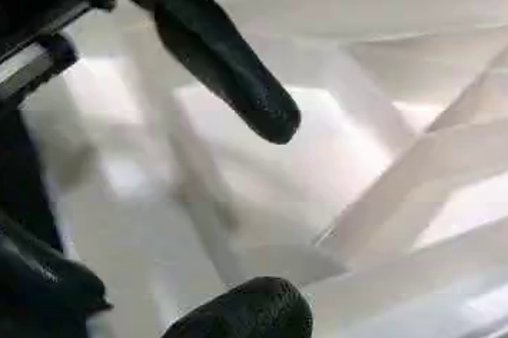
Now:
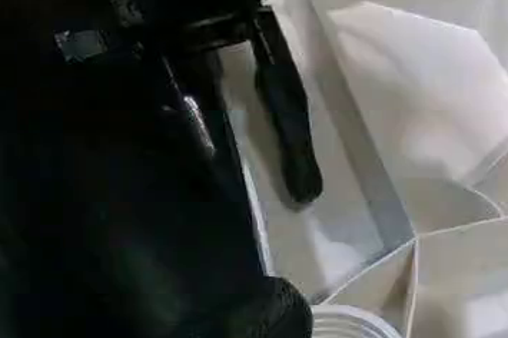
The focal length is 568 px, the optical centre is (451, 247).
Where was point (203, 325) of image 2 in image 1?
on the gripper
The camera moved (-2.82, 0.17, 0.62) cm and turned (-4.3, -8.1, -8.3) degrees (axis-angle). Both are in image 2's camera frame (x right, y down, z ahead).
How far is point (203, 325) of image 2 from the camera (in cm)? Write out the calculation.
Same point in image 1: it moves with the camera, so can't triangulate
Depth by eye ≈ 7.7 cm
